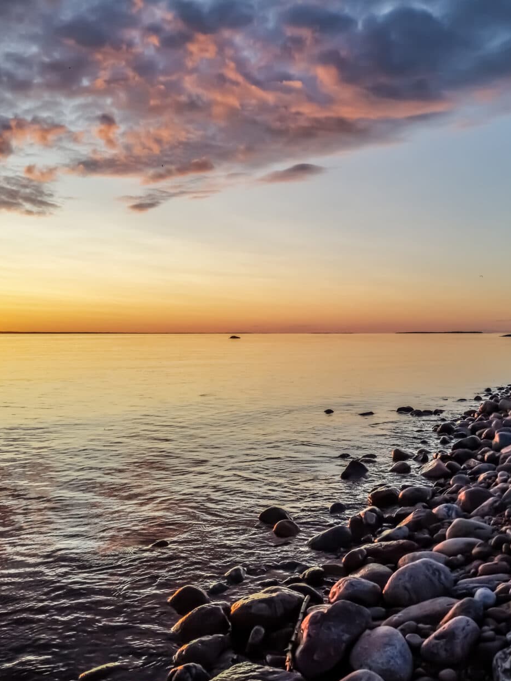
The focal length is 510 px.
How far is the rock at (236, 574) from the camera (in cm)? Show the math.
Edges: (224, 575), (246, 575)
True span ~ 29.1 cm
Span in pixels = 246 - 224 = 22 px
Distance = focal length * true span / span in pixels = 510 * 29.1 / 22 = 674.6 cm
